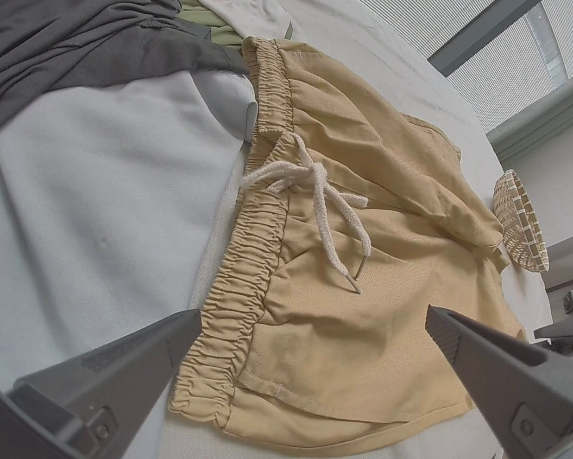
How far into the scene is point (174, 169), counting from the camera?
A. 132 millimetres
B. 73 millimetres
A
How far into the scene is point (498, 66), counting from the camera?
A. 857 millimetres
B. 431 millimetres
A
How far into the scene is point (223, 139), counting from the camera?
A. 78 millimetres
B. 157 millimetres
B
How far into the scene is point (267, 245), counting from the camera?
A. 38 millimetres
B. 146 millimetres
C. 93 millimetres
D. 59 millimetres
B
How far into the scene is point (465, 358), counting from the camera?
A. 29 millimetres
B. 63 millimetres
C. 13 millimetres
B
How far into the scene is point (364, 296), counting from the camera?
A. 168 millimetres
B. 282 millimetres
A
